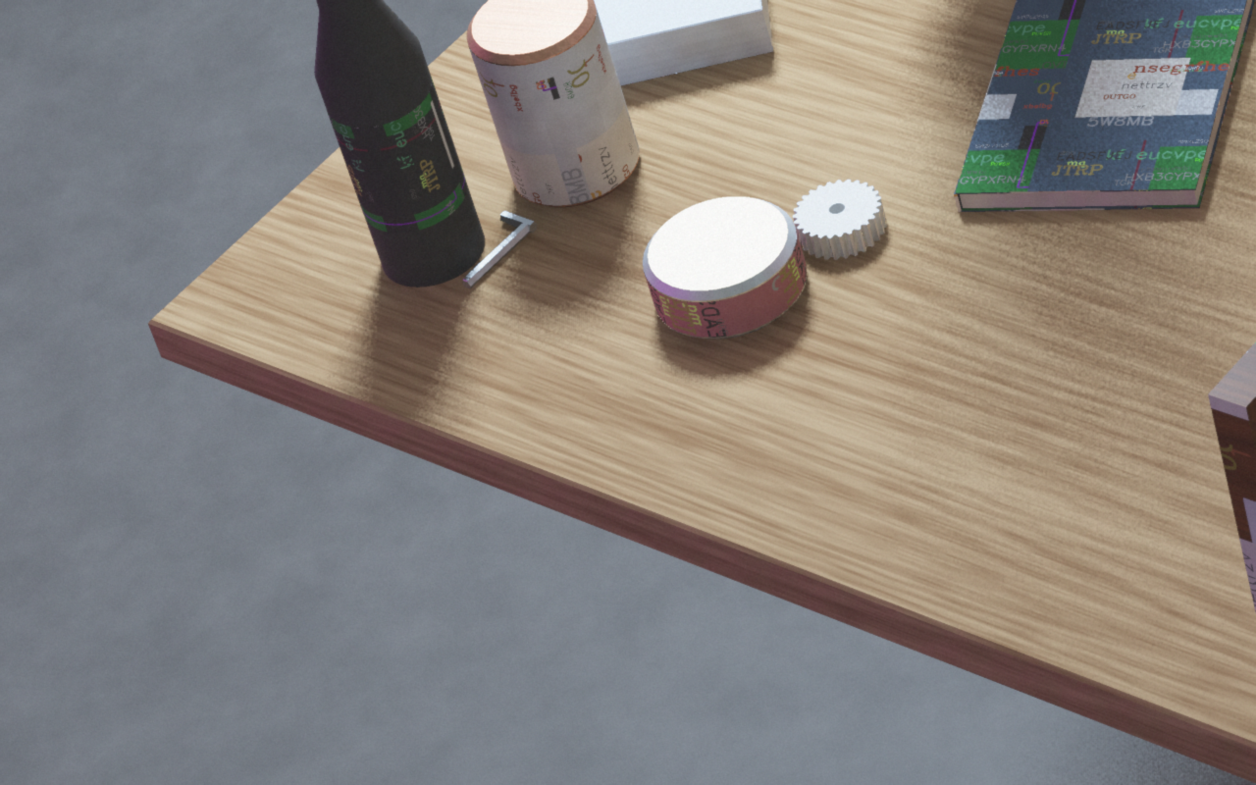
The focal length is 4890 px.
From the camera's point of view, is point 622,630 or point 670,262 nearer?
point 670,262

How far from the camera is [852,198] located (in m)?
2.66

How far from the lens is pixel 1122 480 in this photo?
8.087 ft

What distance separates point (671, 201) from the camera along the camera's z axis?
272.5 centimetres

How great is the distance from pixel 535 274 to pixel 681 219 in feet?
0.33

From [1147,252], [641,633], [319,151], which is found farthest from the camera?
[319,151]

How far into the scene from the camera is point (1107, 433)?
2.49 metres

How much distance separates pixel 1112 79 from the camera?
269.0 centimetres

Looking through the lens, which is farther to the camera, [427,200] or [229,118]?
[229,118]

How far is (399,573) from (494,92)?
0.97 m

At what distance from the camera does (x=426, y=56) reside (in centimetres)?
411.1

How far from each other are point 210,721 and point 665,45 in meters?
0.93

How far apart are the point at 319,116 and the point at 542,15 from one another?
1403mm

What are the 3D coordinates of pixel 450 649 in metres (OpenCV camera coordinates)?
(-0.128, 0.186, 3.547)

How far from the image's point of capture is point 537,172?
272.6cm

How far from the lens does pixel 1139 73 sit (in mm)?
2688

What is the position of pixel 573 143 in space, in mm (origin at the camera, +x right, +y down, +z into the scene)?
(-30, -138, 2710)
